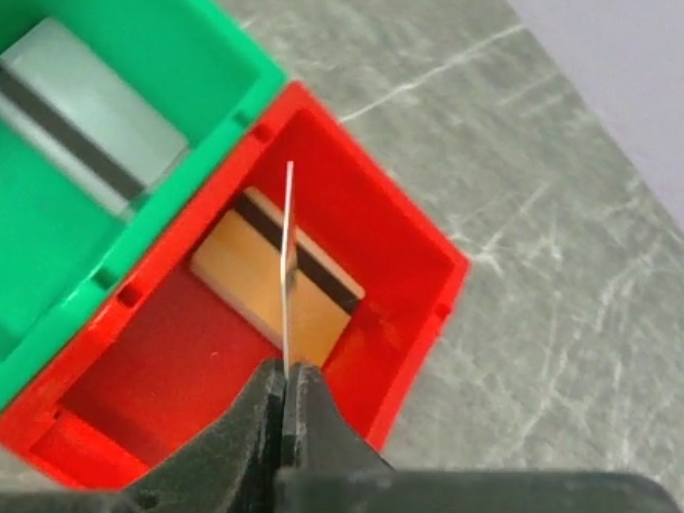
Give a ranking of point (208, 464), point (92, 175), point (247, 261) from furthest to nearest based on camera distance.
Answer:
point (247, 261), point (92, 175), point (208, 464)

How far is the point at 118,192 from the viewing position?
0.310 m

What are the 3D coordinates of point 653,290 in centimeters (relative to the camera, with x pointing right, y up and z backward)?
(24.9, -2.8, -54.5)

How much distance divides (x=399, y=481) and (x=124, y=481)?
0.774ft

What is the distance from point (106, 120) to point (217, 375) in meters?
0.132

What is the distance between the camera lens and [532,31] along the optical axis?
54.3 cm

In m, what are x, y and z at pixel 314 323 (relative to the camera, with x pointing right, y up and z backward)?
(-0.015, -0.035, -0.345)

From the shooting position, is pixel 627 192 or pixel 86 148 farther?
pixel 627 192

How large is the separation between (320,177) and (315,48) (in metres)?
0.127

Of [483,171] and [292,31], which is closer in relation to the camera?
[292,31]

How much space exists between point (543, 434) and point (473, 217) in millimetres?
148

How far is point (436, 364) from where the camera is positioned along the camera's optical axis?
39.8 cm

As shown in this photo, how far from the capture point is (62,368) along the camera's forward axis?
0.219 metres

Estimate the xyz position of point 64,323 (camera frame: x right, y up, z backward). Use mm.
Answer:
(-90, -22, -214)

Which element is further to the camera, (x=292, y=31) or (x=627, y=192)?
(x=627, y=192)

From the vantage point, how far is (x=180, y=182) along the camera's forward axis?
9.78 inches

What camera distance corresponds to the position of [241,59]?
0.936 feet

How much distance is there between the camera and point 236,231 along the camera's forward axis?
33.6 centimetres

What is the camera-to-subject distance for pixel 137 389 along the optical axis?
0.967 ft

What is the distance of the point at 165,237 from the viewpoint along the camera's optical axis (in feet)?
0.775

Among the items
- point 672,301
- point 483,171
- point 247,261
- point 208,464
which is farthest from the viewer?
point 672,301

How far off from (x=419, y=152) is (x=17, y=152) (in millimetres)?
241

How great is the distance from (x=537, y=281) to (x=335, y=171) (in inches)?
8.48
